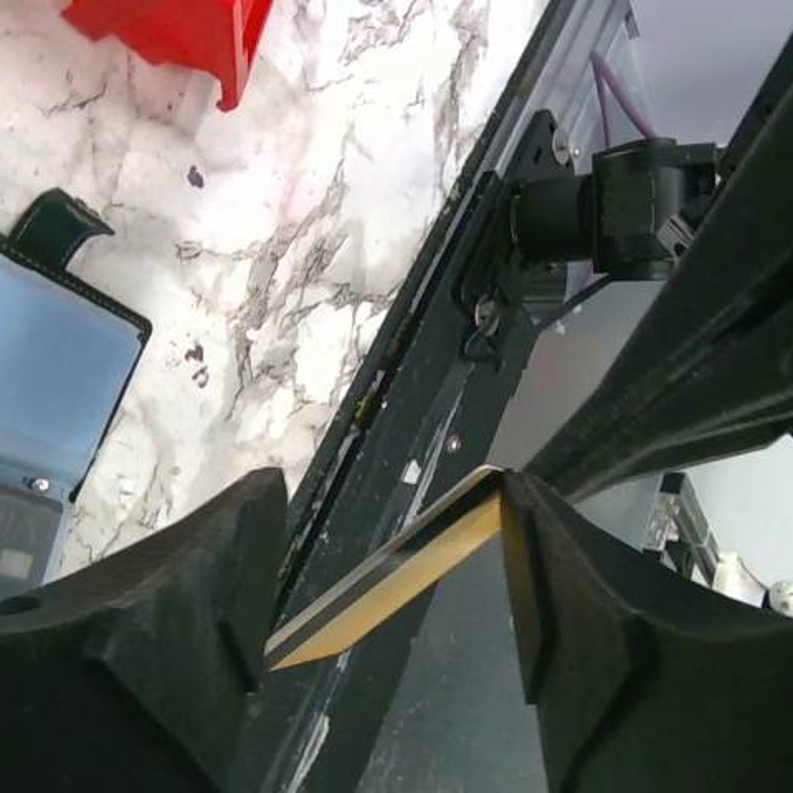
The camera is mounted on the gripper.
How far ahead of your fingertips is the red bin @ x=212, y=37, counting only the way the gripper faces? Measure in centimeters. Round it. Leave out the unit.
18
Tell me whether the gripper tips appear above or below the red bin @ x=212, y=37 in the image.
below
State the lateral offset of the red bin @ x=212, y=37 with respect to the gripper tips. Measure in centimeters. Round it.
left 7
